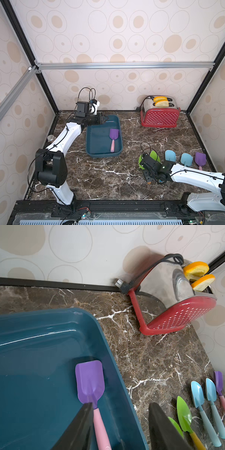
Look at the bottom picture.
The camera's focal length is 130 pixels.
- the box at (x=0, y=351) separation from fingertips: 27.2 centimeters
